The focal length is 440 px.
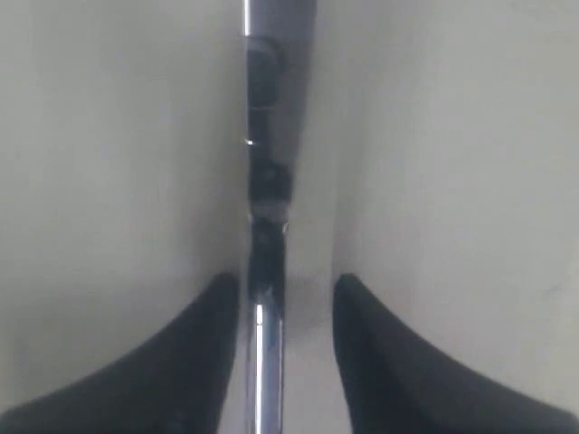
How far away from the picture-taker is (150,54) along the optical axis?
0.103m

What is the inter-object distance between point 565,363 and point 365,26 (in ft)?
0.406

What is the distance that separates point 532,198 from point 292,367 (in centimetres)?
8.5

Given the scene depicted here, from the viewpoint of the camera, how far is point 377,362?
72 mm

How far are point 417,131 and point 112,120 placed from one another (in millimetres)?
77

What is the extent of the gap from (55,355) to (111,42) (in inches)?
3.36

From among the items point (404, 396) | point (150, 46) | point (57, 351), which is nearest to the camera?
point (404, 396)

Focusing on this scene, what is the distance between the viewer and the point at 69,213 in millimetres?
112

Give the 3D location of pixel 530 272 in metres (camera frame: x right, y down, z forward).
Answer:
(0.072, 0.023, 0.134)

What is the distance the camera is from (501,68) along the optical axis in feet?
0.378

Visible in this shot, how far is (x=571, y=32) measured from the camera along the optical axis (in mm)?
115

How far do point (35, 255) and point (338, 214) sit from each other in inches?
3.11

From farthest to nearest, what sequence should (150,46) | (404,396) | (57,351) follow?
(57,351) → (150,46) → (404,396)

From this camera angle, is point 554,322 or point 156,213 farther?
point 554,322

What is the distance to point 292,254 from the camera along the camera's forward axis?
0.400 ft

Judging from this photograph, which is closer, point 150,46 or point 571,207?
point 150,46

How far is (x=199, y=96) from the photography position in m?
0.107

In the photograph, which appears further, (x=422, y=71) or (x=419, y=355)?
(x=422, y=71)

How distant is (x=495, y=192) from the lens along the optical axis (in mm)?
126

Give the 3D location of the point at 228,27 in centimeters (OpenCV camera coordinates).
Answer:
(-1.4, -3.9, 10.3)

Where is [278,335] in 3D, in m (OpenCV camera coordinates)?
(-0.003, 0.040, 0.128)

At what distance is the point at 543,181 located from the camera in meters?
0.126

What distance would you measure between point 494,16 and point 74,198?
0.113m
